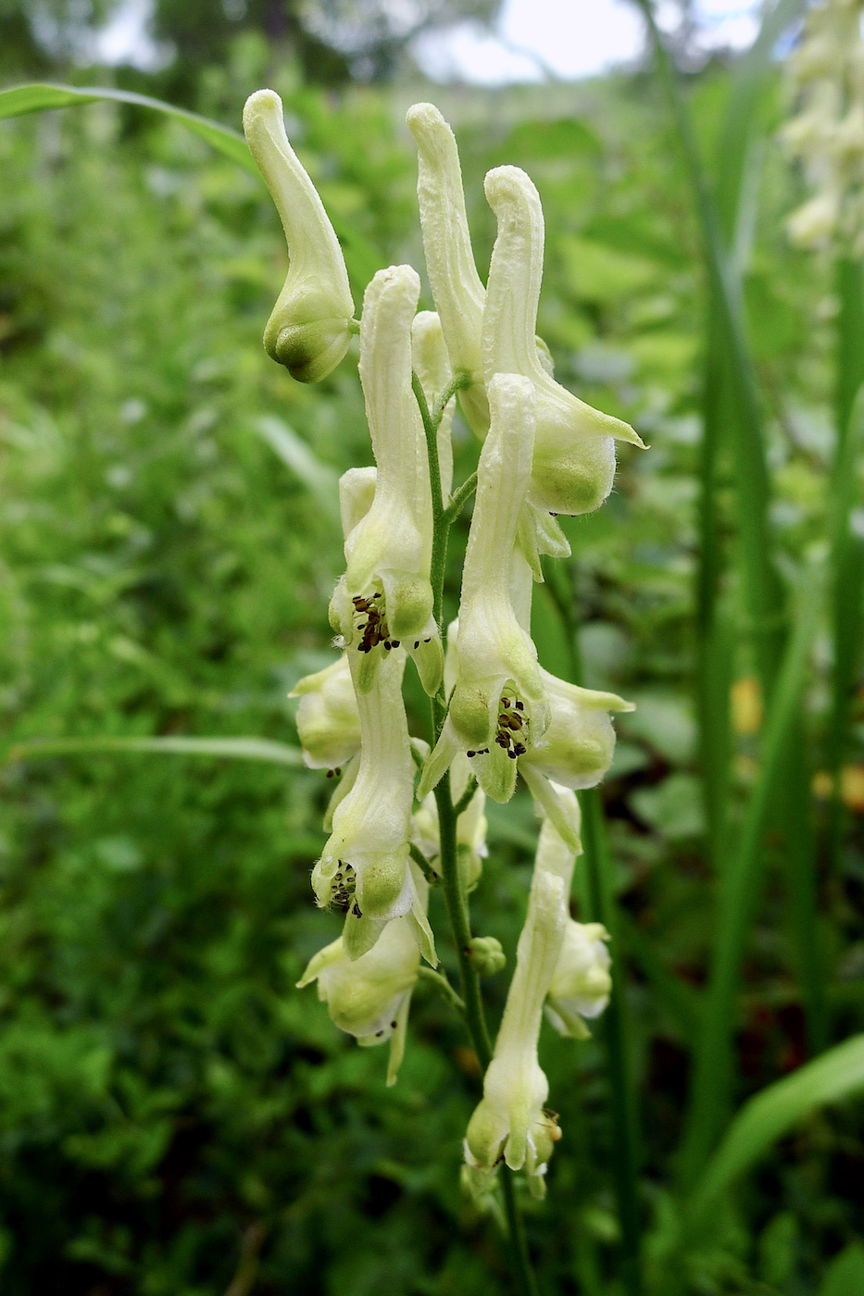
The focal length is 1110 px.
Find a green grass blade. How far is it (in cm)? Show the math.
Position in the image: (744, 898)
Endpoints: (686, 1178), (811, 572)
Apparent span = √((811 − 686)² + (1178 − 572)²) = 619 px
Physical span ≈ 6.6 cm
Distance = focal length × physical span ÷ apparent span = 1110 × 6.6 ÷ 619 = 11.8 cm
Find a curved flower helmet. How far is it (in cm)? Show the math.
Position in the image: (397, 499)
Endpoints: (366, 690), (394, 266)
Apparent span = √((394 − 366)² + (690 − 266)²) = 425 px
Physical span ≈ 2.3 cm
Distance = focal length × physical span ÷ apparent span = 1110 × 2.3 ÷ 425 = 6.0 cm
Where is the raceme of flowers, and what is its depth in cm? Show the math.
Position in the image: (485, 634)
Endpoints: (415, 105), (485, 1194)
Apparent span = √((485 − 415)² + (1194 − 105)²) = 1091 px
Physical span ≈ 6.2 cm
Distance = focal length × physical span ÷ apparent span = 1110 × 6.2 ÷ 1091 = 6.3 cm
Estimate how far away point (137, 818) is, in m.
0.141
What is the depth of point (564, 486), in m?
0.060
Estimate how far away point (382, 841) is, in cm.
6.2
